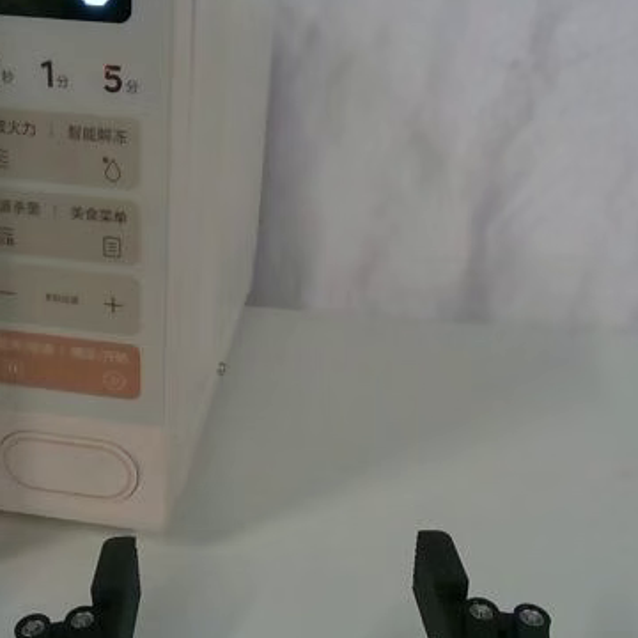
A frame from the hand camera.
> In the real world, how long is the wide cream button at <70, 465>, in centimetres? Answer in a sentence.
Tip to tip, the wide cream button at <70, 465> measures about 5.5 cm.
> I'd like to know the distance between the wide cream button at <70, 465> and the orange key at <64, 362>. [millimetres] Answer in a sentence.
Measured in 3D, the distance from the wide cream button at <70, 465> to the orange key at <64, 362> is 47 mm.
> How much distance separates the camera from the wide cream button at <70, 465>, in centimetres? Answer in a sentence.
The distance from the camera to the wide cream button at <70, 465> is 27.7 cm.
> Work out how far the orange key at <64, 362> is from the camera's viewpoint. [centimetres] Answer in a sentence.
The distance from the camera to the orange key at <64, 362> is 25.6 cm.
